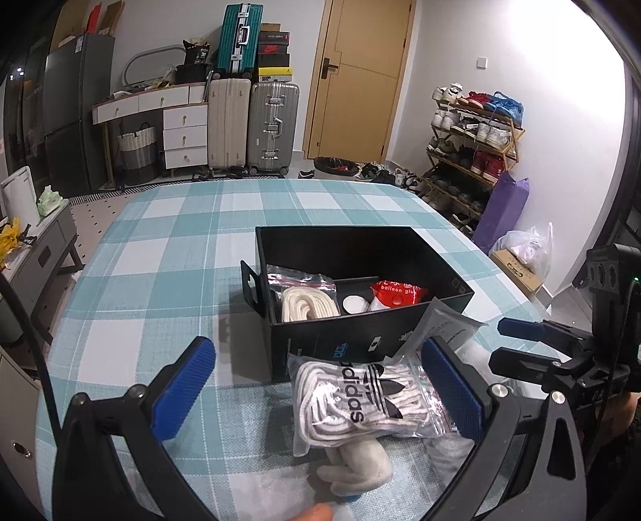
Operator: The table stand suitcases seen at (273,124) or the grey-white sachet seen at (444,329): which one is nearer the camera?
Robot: That's the grey-white sachet.
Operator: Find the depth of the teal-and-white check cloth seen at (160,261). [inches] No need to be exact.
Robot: I'd estimate 11 inches.
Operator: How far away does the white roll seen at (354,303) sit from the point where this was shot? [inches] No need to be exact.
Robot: I'd say 10 inches.
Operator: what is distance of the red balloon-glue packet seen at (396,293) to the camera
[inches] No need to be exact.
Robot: 9 inches.
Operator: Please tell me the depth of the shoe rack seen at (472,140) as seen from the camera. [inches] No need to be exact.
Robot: 46 inches from the camera.
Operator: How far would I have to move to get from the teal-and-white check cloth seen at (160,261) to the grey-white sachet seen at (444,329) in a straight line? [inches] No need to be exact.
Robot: My estimate is 13 inches.
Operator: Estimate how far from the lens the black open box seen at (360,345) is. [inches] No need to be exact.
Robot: Around 7 inches.
